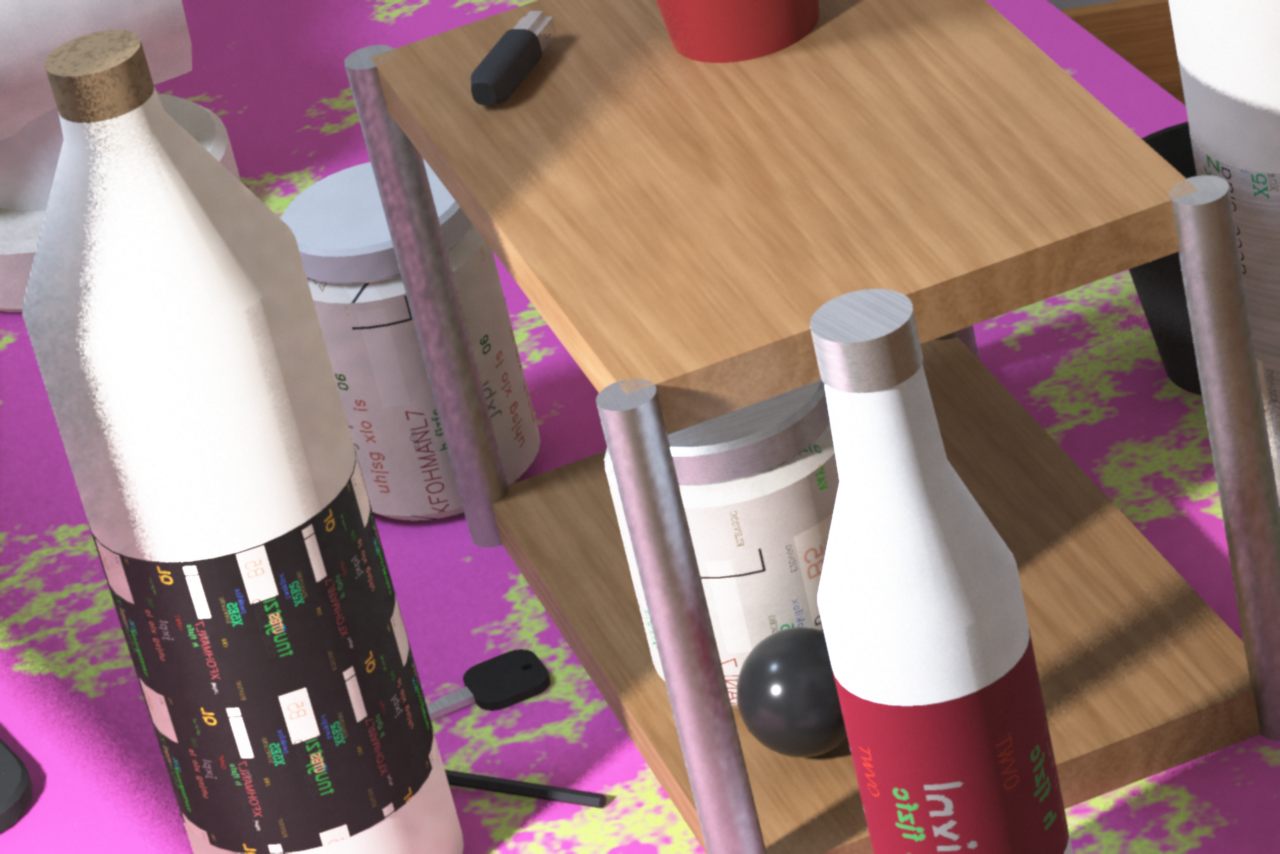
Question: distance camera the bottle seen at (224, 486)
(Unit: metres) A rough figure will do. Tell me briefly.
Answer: 1.4 meters from the camera.

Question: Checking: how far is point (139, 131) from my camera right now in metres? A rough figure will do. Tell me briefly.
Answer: About 1.4 meters from the camera.

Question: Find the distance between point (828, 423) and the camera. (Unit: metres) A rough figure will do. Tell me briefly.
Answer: It's roughly 1.5 meters from the lens.

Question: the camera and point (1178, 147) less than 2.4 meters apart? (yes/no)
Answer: yes

